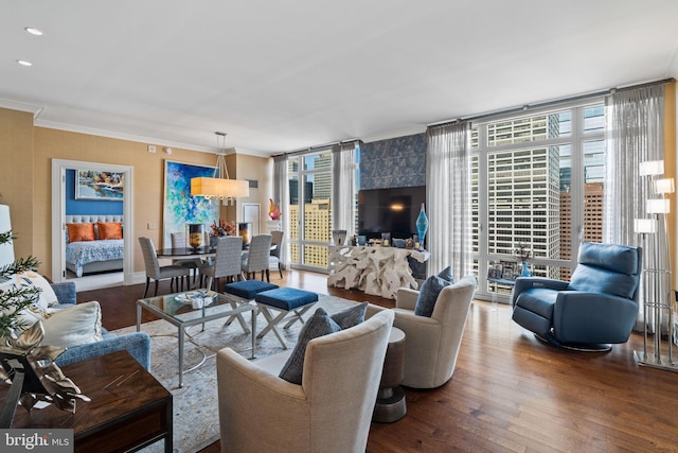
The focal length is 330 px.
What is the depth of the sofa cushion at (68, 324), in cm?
178.5
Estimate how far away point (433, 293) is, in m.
2.559
